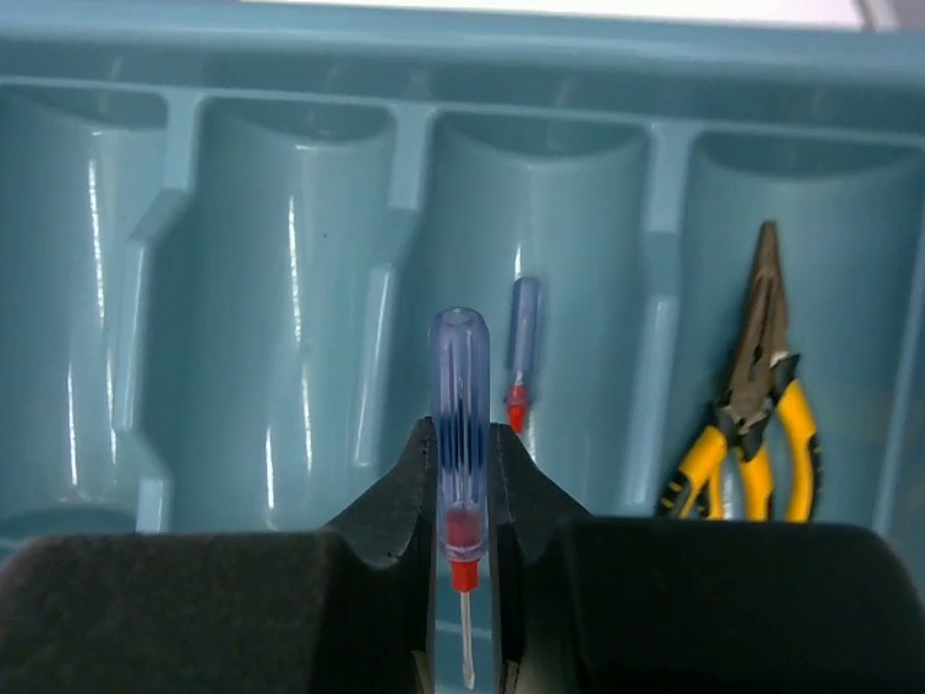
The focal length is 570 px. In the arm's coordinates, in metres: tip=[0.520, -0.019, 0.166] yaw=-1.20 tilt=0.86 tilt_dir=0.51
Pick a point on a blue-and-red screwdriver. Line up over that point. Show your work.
Blue-and-red screwdriver: at (460, 414)
Where the gripper would land: (461, 440)
Gap right in the image ≈ -0.001 m
Gap up in the image ≈ 0.007 m
Image right, in the arm's axes = (cos(yaw), sin(yaw)) = (cos(-1.20), sin(-1.20)) = (0.362, -0.932)
Image up, in the arm's axes = (-sin(yaw), cos(yaw)) = (0.932, 0.362)
Move = gap right × image right + gap up × image up = -0.001 × (0.362, -0.932) + 0.007 × (0.932, 0.362) = (0.006, 0.003) m
Goal = tip + move = (0.520, -0.019) + (0.006, 0.003) = (0.526, -0.016) m
Distance to move = √(0.006² + 0.003²) = 0.007 m
Already lined up (within 0.02 m)? 0.007 < 0.02, so yes
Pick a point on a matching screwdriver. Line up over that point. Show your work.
Matching screwdriver: at (523, 340)
Where the gripper would land: (461, 440)
Gap right in the image ≈ 0.007 m
Gap up in the image ≈ 0.029 m
Image right, in the arm's axes = (cos(yaw), sin(yaw)) = (cos(-1.20), sin(-1.20)) = (0.362, -0.932)
Image up, in the arm's axes = (-sin(yaw), cos(yaw)) = (0.932, 0.362)
Move = gap right × image right + gap up × image up = 0.007 × (0.362, -0.932) + 0.029 × (0.932, 0.362) = (0.030, 0.004) m
Goal = tip + move = (0.520, -0.019) + (0.030, 0.004) = (0.550, -0.015) m
Distance to move = √(0.030² + 0.004²) = 0.030 m
Already lined up (within 0.02 m)? 0.030 ≥ 0.02, so no
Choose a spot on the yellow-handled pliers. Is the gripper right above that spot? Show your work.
Yellow-handled pliers: at (752, 428)
Where the gripper would land: (461, 440)
Gap right in the image ≈ 0.120 m
Gap up in the image ≈ -0.016 m, after correcting for the viewing angle (in raw pixels, the point is above the landing spot)
Image right, in the arm's axes = (cos(yaw), sin(yaw)) = (cos(-1.20), sin(-1.20)) = (0.362, -0.932)
Image up, in the arm's axes = (-sin(yaw), cos(yaw)) = (0.932, 0.362)
Move = gap right × image right + gap up × image up = 0.120 × (0.362, -0.932) + (-0.016) × (0.932, 0.362) = (0.029, -0.118) m
Goal = tip + move = (0.520, -0.019) + (0.029, -0.118) = (0.549, -0.137) m
Distance to move = √(0.029² + (-0.118)²) = 0.122 m
Lined up (within 0.02 m)? 0.122 ≥ 0.02, so no
